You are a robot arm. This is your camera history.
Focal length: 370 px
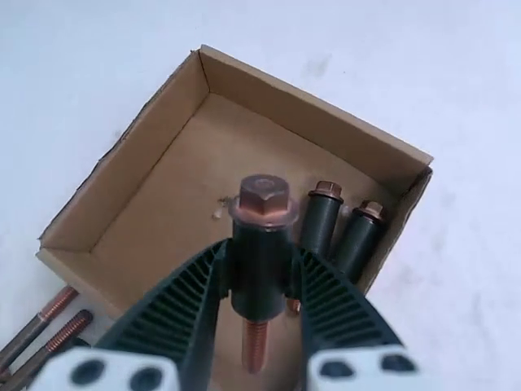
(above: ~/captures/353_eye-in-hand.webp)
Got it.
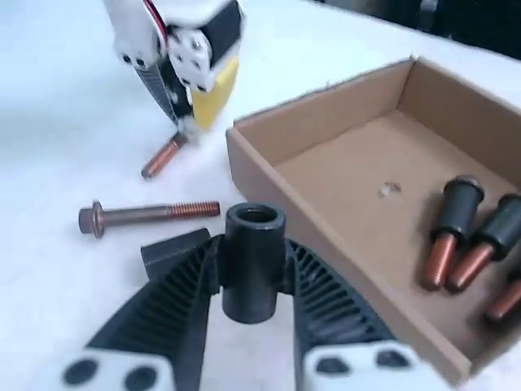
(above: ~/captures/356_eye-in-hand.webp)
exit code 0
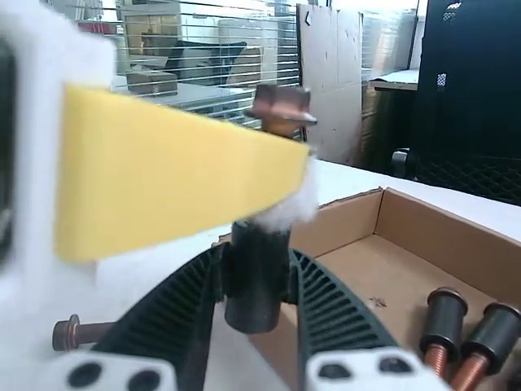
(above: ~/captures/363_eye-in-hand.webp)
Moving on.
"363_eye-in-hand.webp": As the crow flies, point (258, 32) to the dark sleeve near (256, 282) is 1.135 m.
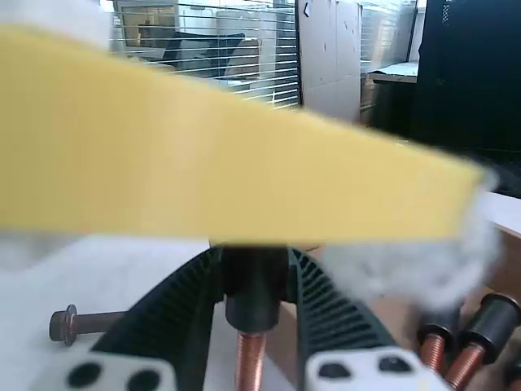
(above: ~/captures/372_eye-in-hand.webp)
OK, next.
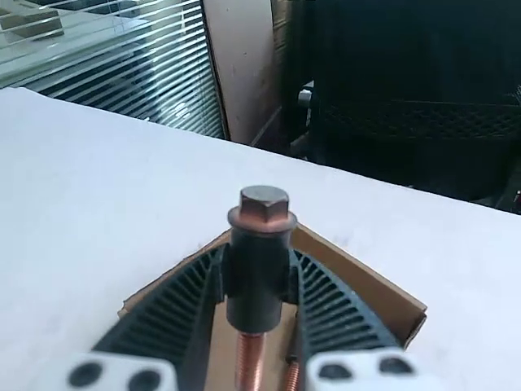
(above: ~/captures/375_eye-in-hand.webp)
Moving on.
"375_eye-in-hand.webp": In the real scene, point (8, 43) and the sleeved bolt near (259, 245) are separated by 0.993 m, point to point.
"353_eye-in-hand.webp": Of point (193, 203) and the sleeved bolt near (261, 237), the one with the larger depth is point (193, 203).
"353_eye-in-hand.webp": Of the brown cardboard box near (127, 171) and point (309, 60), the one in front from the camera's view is the brown cardboard box near (127, 171).
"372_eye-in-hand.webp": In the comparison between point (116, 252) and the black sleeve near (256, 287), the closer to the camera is the black sleeve near (256, 287).
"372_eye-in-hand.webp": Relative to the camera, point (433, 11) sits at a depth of 0.635 m.
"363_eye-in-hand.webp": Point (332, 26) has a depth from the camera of 1.166 m.
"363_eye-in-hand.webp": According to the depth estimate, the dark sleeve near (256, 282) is 0.122 m from the camera.
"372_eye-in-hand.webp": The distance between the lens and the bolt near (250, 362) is 0.133 m.
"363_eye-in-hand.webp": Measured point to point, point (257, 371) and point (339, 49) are 1.220 m apart.
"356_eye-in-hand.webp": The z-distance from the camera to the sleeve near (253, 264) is 0.117 m.
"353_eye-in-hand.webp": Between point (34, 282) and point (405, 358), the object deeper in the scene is point (34, 282).
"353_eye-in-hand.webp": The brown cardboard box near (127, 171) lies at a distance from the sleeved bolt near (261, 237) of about 0.149 m.
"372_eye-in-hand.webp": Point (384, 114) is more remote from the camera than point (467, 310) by 1.360 m.
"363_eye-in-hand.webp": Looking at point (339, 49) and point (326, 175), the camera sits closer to point (326, 175).
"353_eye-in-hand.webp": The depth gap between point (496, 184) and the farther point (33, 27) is 0.085 m.
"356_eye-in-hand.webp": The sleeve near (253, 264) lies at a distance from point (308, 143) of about 0.145 m.
